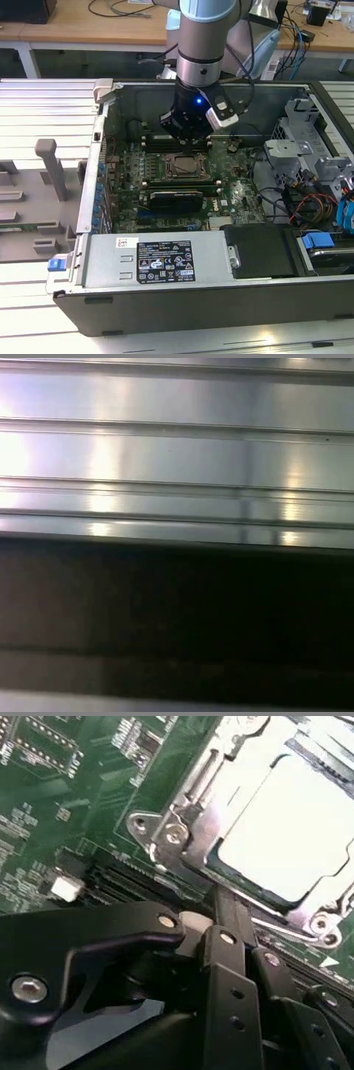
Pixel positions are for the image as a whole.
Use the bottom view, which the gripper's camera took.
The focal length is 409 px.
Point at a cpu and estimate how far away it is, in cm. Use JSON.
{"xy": [293, 825], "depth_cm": 14.6}
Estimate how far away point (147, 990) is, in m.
0.11
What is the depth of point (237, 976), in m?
0.10
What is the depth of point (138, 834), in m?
0.15
